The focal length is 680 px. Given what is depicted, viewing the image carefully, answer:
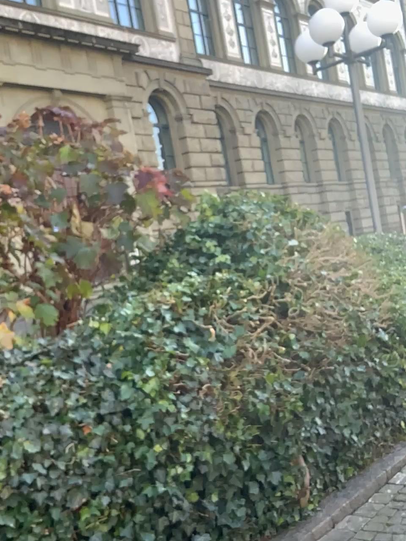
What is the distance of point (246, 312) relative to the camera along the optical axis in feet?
12.3

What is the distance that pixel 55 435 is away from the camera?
9.04ft

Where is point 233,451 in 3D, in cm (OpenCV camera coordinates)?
(16, 92, 345)

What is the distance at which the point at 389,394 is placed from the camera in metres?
4.81

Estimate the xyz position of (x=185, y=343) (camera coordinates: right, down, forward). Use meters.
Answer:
(-0.09, 0.37, 3.44)

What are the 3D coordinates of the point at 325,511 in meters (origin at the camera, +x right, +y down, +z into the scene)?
(0.70, 1.38, 3.85)

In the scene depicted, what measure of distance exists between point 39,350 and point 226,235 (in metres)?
1.83

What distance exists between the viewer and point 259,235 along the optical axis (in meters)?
4.42

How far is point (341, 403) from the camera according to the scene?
4200mm

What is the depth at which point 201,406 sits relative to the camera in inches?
130

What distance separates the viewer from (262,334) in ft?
12.7

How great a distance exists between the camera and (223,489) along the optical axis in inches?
134

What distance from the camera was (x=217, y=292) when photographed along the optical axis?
12.2 feet
